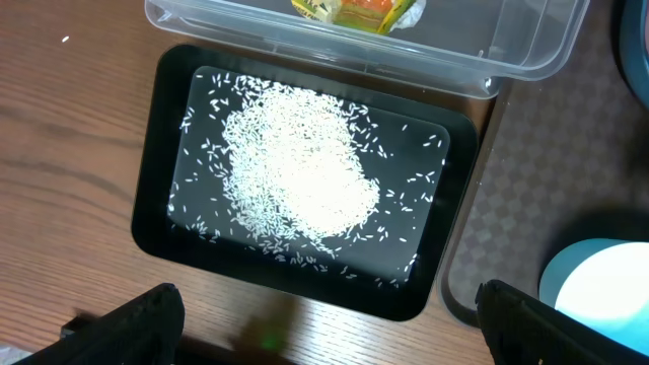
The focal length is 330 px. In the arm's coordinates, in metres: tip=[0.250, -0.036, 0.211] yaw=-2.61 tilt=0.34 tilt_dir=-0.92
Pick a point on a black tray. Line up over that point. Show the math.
Black tray: at (390, 300)
Going straight down, the gripper lands at: (335, 190)
Offset right in the image ≈ 0.056 m
Offset up in the image ≈ -0.106 m
Image right, in the arm's axes = (cos(yaw), sin(yaw)) = (cos(-2.61), sin(-2.61)) = (-0.862, -0.507)
Image up, in the arm's axes = (-sin(yaw), cos(yaw)) = (0.507, -0.862)
Move = offset right * image right + offset up * image up = 0.056 * (-0.862, -0.507) + (-0.106) * (0.507, -0.862) = (-0.102, 0.063) m
New position = tip + move = (0.250, -0.036) + (-0.102, 0.063) = (0.148, 0.027) m
Length of the move = sqrt((-0.102)^2 + 0.063^2) = 0.120 m
Lined up to begin with (within 0.02 m)? 0.120 >= 0.02, so no
